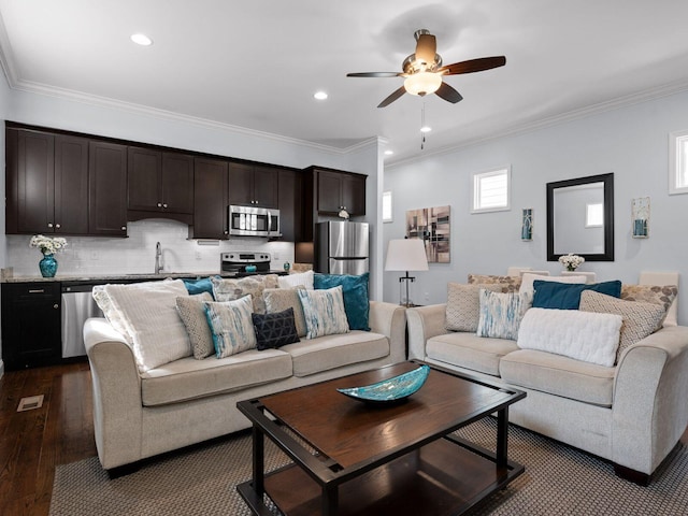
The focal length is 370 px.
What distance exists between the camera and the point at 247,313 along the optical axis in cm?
252

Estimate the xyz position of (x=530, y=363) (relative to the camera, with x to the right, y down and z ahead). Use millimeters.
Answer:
(1111, 630, 2217)

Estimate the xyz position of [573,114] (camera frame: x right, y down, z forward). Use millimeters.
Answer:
(2875, -1798, 4664)

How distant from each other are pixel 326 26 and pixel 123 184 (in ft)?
9.59

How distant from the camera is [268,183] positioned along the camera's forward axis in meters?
5.36

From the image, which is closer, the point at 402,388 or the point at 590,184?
the point at 402,388

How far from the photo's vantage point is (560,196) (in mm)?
4852

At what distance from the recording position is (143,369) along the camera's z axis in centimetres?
206

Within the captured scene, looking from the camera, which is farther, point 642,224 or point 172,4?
point 642,224

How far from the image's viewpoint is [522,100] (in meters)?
4.30

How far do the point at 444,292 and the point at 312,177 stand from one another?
2.88 m

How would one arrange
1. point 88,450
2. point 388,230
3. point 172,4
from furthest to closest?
1. point 388,230
2. point 172,4
3. point 88,450

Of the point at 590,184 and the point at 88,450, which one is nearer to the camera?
the point at 88,450

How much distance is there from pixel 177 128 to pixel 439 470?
4840mm

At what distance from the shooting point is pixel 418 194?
6812mm

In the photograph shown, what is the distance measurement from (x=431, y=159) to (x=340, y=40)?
3.80m

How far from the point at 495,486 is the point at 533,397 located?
30.3 inches

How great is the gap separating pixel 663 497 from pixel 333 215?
4.81 metres

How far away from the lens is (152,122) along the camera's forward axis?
4641mm

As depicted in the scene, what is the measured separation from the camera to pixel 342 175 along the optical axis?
18.8 ft

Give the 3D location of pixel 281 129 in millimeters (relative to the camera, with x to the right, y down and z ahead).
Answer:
(-899, -1837, 5324)

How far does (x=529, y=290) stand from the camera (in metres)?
3.00

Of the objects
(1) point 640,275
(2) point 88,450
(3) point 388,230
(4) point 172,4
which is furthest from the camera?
(3) point 388,230
